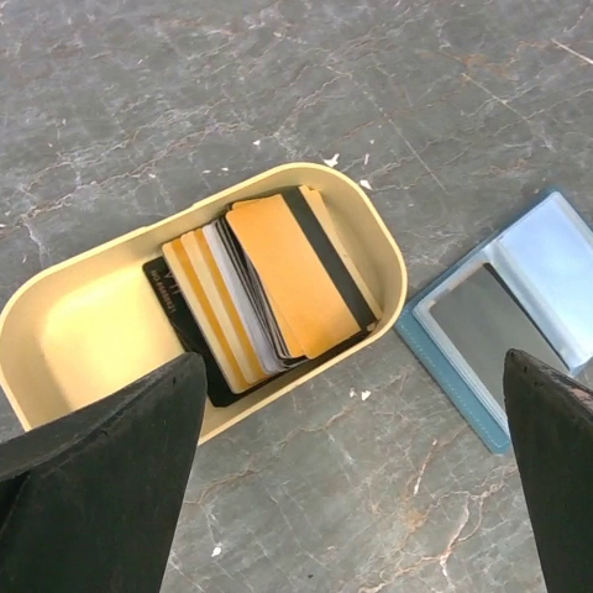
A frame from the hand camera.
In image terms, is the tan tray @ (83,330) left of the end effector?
yep
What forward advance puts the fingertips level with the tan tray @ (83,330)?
7.8 cm or so.
